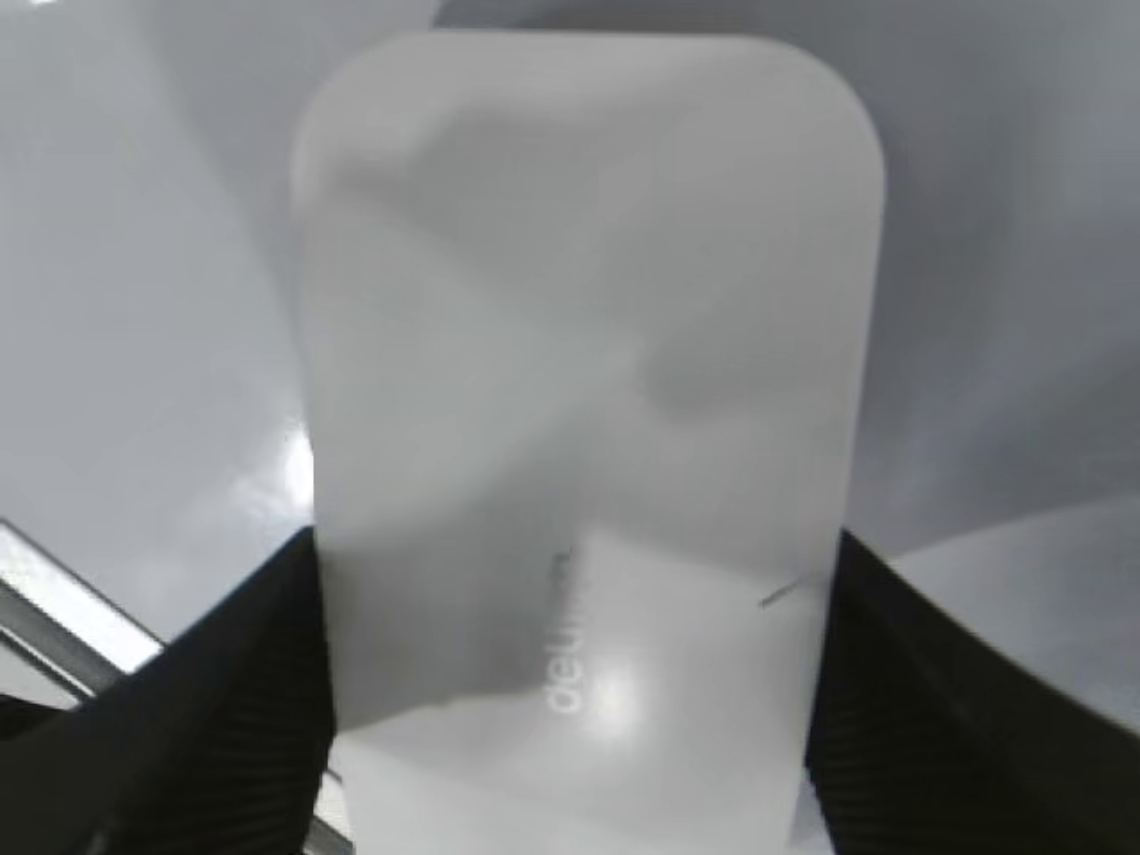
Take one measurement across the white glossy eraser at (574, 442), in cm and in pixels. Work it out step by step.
Physical size ~ 6.0 cm
Endpoints: (312, 442), (852, 442)
Size in the image = 852 - 312 = 540 px
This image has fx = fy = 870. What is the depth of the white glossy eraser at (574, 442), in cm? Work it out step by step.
Depth = focal length * physical size / size in the image = 870 * 6.0 / 540 = 9.7 cm
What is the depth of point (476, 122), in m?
0.089
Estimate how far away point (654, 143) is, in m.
0.087
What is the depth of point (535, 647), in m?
0.105
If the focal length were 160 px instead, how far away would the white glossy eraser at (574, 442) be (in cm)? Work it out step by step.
Depth = focal length * physical size / size in the image = 160 * 6.0 / 540 = 1.8 cm
